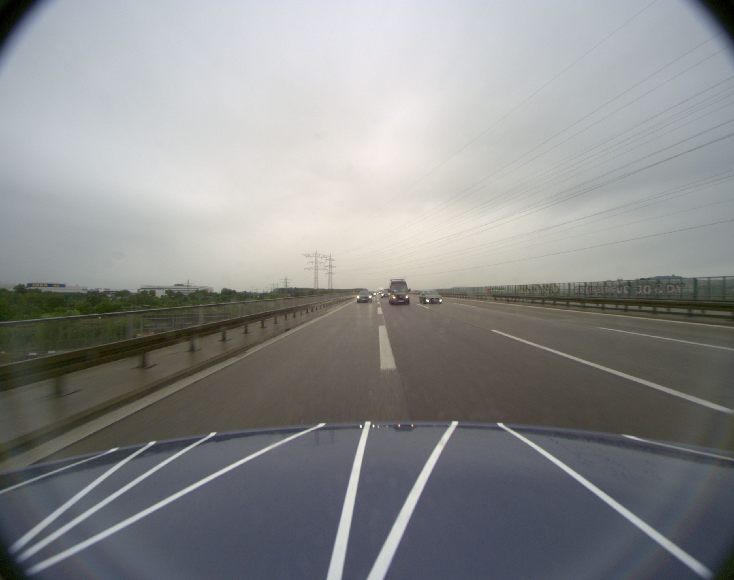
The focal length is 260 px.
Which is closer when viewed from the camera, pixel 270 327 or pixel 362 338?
pixel 362 338

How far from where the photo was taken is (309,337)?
944 centimetres

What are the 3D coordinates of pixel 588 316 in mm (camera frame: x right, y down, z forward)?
(11034, 1196, 12905)

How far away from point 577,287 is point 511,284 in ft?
69.8

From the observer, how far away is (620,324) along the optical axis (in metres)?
10.4

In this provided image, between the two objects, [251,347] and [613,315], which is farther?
[613,315]

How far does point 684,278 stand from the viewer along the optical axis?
27.5m

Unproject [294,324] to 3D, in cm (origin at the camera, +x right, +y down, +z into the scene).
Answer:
(-348, 150, 1211)

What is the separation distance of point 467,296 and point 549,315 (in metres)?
25.4

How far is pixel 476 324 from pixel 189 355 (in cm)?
1030

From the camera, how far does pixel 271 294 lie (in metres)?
80.0

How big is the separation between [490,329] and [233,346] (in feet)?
29.2

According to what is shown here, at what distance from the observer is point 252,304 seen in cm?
1125

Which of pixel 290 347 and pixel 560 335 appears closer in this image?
pixel 290 347

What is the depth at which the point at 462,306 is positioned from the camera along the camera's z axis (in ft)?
72.6

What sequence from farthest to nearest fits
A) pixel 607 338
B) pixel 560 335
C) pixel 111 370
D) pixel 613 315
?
pixel 613 315 → pixel 560 335 → pixel 607 338 → pixel 111 370

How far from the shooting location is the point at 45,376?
3.27 meters

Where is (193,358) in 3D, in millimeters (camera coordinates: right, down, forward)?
(-4211, 1577, 6200)

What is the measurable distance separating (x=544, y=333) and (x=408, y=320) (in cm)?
607

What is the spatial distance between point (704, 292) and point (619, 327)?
96.6ft

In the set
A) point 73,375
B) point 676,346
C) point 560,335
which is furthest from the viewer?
point 560,335

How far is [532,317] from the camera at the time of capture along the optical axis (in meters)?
13.0

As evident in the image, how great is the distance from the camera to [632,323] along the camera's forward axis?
1032cm
